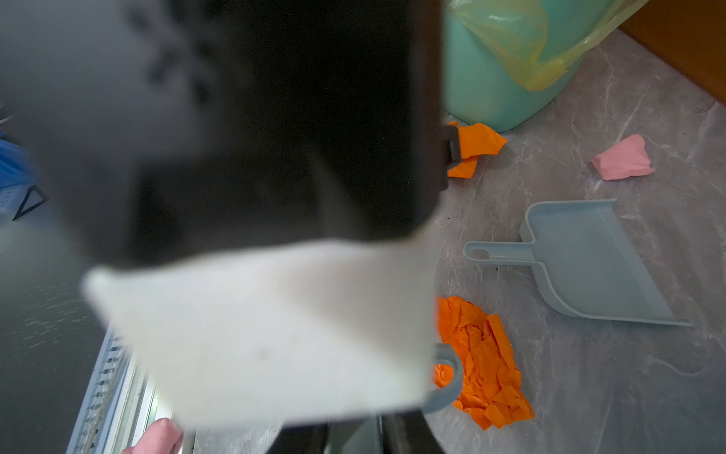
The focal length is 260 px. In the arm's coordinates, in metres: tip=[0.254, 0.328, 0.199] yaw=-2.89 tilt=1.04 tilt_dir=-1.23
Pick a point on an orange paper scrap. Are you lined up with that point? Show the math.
Orange paper scrap: at (483, 361)
Where the gripper would land if lowered vertically: (379, 381)
Gap right in the picture ≈ 0.096 m
Gap up in the picture ≈ 0.012 m
Picture right, in the arm's axes = (cos(yaw), sin(yaw)) = (cos(-2.89), sin(-2.89)) = (-0.969, -0.249)
Picture up, in the arm's axes = (-sin(yaw), cos(yaw)) = (0.249, -0.969)
Move = gap right · picture right + gap up · picture up = 0.096 · (-0.969, -0.249) + 0.012 · (0.249, -0.969) = (-0.090, -0.036) m
Target = tip + move = (0.254, 0.328) + (-0.090, -0.036) = (0.164, 0.292) m
Length of the move = √((-0.090)² + (-0.036)²) = 0.097 m
Lined up (within 0.02 m)? 0.097 ≥ 0.02, so no
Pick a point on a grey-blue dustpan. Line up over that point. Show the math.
Grey-blue dustpan: at (588, 255)
Where the gripper would land if lowered vertically: (379, 381)
Gap right in the picture ≈ 0.233 m
Gap up in the picture ≈ 0.105 m
Picture right, in the arm's axes = (cos(yaw), sin(yaw)) = (cos(-2.89), sin(-2.89)) = (-0.969, -0.249)
Picture up, in the arm's axes = (-sin(yaw), cos(yaw)) = (0.249, -0.969)
Move = gap right · picture right + gap up · picture up = 0.233 · (-0.969, -0.249) + 0.105 · (0.249, -0.969) = (-0.200, -0.160) m
Target = tip + move = (0.254, 0.328) + (-0.200, -0.160) = (0.054, 0.168) m
Length of the move = √((-0.200)² + (-0.160)²) = 0.256 m
Lined up already (within 0.02 m)? 0.256 ≥ 0.02, so no
